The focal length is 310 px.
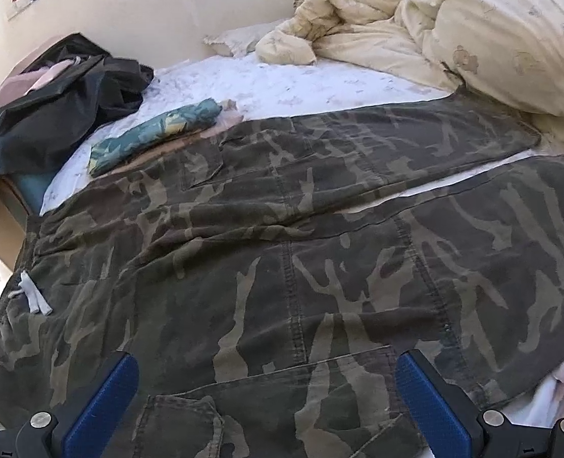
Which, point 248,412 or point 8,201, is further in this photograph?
point 8,201

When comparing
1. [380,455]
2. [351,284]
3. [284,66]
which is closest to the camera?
[380,455]

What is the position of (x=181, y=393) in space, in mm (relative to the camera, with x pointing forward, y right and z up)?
(227, -85, -138)

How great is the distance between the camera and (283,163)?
47.4 centimetres

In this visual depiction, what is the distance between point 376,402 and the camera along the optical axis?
0.191 m

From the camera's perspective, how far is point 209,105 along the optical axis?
0.561 m

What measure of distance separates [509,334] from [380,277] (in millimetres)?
138

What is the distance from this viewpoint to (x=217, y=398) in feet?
0.722

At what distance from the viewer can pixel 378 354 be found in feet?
0.775

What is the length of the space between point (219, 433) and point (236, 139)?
470 millimetres

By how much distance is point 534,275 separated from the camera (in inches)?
8.86

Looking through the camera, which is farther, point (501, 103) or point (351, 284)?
point (501, 103)

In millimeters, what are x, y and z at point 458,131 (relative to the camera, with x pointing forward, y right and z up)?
(460, 304, 177)

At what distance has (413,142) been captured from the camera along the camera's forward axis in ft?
1.491

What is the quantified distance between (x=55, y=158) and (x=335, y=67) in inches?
32.69

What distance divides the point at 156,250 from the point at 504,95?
0.660 m

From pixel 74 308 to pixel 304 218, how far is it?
0.307m

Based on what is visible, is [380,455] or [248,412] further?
[248,412]

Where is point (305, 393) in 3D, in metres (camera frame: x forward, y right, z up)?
(0.215, 0.019, -0.125)

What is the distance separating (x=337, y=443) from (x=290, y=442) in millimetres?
39

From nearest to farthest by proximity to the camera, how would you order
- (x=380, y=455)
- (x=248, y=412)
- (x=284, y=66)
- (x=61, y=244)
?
(x=380, y=455) < (x=248, y=412) < (x=61, y=244) < (x=284, y=66)

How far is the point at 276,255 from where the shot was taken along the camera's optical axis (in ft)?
1.103

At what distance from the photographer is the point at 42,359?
26.4 centimetres
